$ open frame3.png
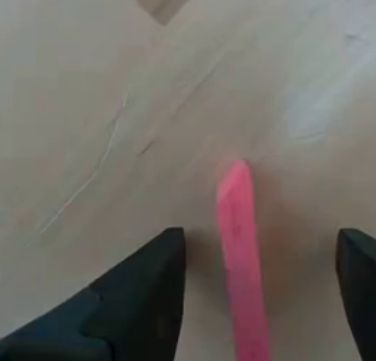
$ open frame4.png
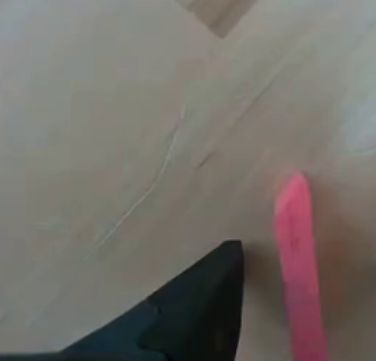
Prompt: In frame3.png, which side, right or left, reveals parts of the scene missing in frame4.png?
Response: Right

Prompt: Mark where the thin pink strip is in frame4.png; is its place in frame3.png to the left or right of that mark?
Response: Left

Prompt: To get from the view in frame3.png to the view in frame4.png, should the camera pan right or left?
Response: Left

